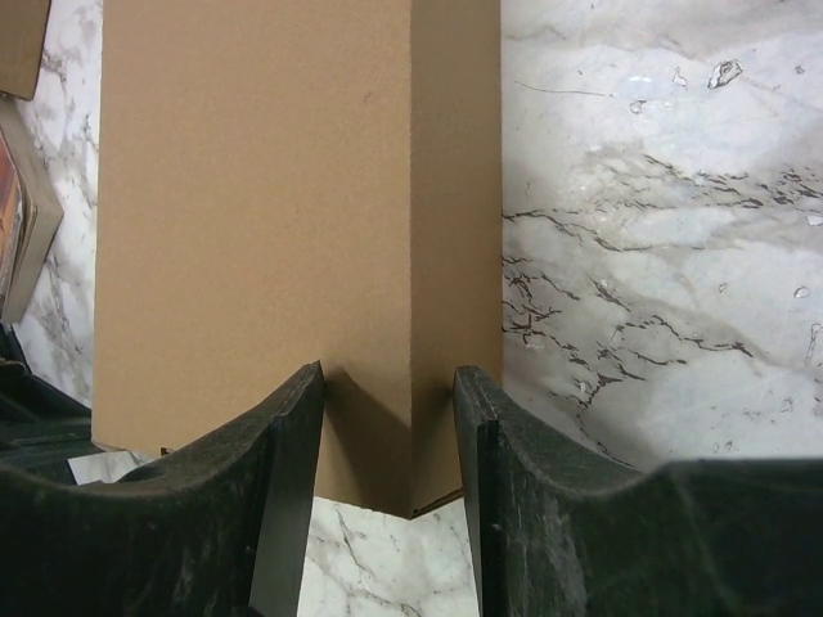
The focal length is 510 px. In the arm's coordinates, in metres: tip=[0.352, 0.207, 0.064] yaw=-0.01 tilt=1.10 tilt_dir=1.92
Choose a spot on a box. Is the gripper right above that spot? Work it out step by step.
Box: pixel (41, 211)
Where the gripper would land: (390, 372)
Error right in the picture ≈ -0.381 m
Error up in the picture ≈ 0.126 m
Picture right, in the arm's axes = (cos(yaw), sin(yaw)) = (cos(-0.01), sin(-0.01)) = (1.000, -0.010)
Picture up, in the arm's axes = (-sin(yaw), cos(yaw)) = (0.010, 1.000)
Move = error right × picture right + error up × picture up = -0.381 × (1.000, -0.010) + 0.126 × (0.010, 1.000) = (-0.380, 0.130) m
Target = tip + move = (0.352, 0.207) + (-0.380, 0.130) = (-0.028, 0.337) m
Length of the move = √((-0.380)² + 0.130²) = 0.402 m
Lined up (within 0.02 m)? 0.402 ≥ 0.02, so no
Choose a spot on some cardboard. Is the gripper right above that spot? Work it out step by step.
Cardboard: pixel (301, 151)
Where the gripper would land: (390, 372)
Error right in the picture ≈ -0.027 m
Error up in the picture ≈ 0.070 m
Picture right, in the arm's axes = (cos(yaw), sin(yaw)) = (cos(-0.01), sin(-0.01)) = (1.000, -0.010)
Picture up, in the arm's axes = (-sin(yaw), cos(yaw)) = (0.010, 1.000)
Move = error right × picture right + error up × picture up = -0.027 × (1.000, -0.010) + 0.070 × (0.010, 1.000) = (-0.026, 0.070) m
Target = tip + move = (0.352, 0.207) + (-0.026, 0.070) = (0.326, 0.277) m
Length of the move = √((-0.026)² + 0.070²) = 0.075 m
Lined up (within 0.02 m)? 0.075 ≥ 0.02, so no
